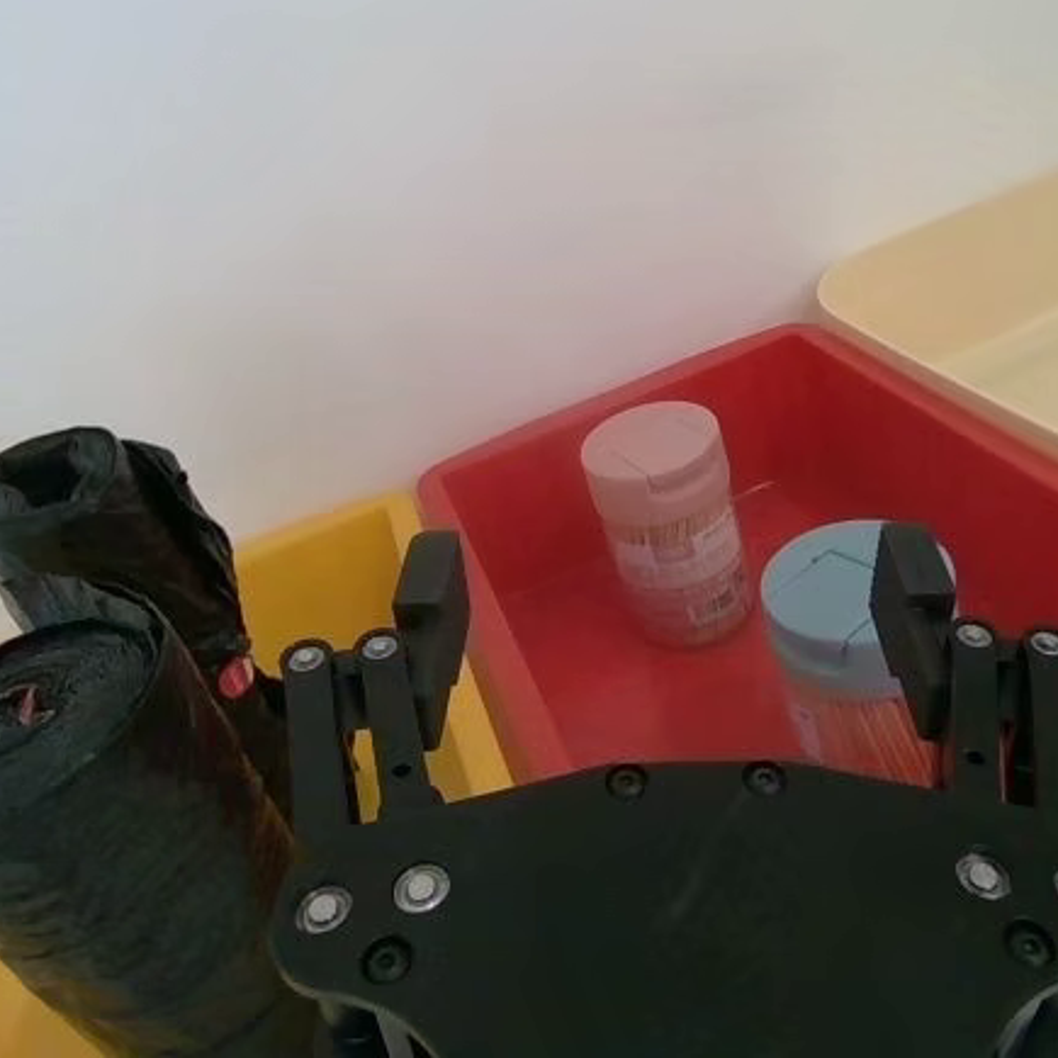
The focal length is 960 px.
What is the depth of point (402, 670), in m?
0.151
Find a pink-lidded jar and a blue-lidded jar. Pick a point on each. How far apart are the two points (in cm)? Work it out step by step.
Pink-lidded jar: pixel (665, 521), depth ≈ 33.5 cm
Blue-lidded jar: pixel (842, 621), depth ≈ 24.1 cm
Difference in the image plane ≈ 4.7 cm
Depth difference = 33.5 - 24.1 = 9.4 cm
Straight-line distance = √(difference in the image plane² + depth difference²) = √(4.7² + 9.4²) = 10.5 cm
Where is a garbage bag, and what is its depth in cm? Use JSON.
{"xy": [52, 852], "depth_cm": 13.4}
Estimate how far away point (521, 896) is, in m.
0.104
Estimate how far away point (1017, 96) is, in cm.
46.3
